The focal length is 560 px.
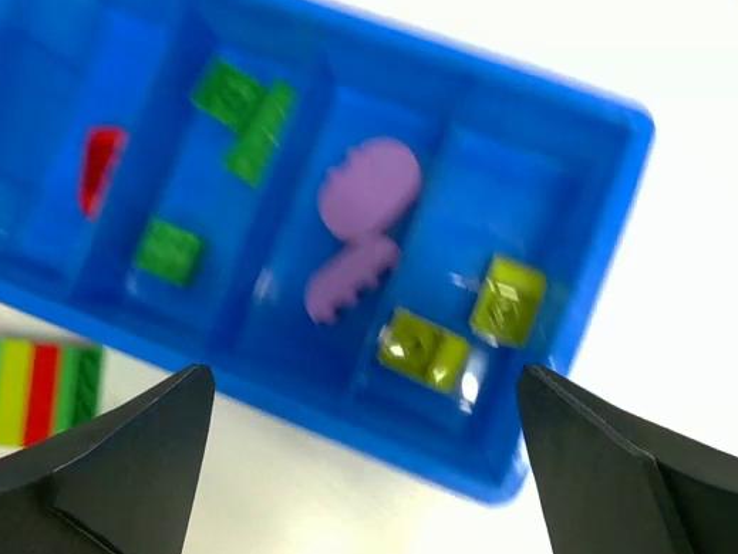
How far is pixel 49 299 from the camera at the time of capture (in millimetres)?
278

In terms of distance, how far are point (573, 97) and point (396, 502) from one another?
0.245 m

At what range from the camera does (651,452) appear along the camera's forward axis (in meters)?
0.085

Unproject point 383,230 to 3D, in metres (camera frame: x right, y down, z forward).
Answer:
(0.008, -0.026, 0.320)

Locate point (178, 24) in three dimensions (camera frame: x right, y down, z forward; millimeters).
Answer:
(-106, -140, 315)

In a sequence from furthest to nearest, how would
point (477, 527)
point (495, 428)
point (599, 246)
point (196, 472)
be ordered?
point (477, 527)
point (495, 428)
point (599, 246)
point (196, 472)

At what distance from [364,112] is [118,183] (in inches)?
5.95

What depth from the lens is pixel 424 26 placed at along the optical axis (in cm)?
36.1

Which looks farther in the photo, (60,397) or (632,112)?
(60,397)

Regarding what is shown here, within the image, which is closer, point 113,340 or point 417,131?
point 113,340

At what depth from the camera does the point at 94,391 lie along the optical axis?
0.352 m

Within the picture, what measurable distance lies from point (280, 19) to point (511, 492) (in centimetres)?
26.1

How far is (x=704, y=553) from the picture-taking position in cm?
6.6

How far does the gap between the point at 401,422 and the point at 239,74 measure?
0.228 meters

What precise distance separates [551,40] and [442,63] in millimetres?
120

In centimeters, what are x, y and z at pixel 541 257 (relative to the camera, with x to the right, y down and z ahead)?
(10.4, -1.1, 33.7)

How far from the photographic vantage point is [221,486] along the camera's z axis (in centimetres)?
34.4

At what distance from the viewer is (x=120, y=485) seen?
93 millimetres

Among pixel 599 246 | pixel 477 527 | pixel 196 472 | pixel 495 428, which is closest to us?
pixel 196 472

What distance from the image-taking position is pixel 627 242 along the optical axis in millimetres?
337

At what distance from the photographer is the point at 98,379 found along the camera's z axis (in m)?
0.355

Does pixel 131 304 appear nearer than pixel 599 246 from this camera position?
No

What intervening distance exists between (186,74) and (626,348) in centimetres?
30.9
